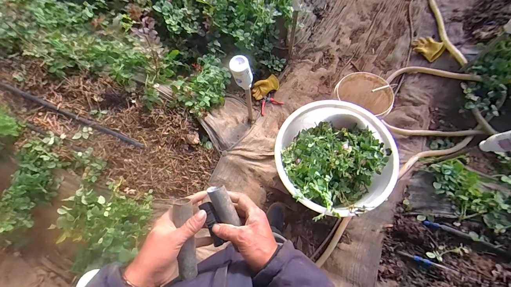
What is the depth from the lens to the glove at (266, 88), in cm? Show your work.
Edges: (251, 94), (278, 79)
Actual size across the view ≈ 20.0 cm
Apparent size = √((278 - 251)² + (94 - 79)²) = 31 px
Focal length ≈ 220 px
Depth = focal length × actual size / apparent size = 220 × 20.0 / 31 = 141.9 cm
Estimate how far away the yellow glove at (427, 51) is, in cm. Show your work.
Edges: (416, 39), (439, 56)
Actual size across the view ≈ 18.6 cm
Apparent size = √((439 - 416)² + (56 - 39)²) = 29 px
Depth = focal length × actual size / apparent size = 220 × 18.6 / 29 = 141.1 cm
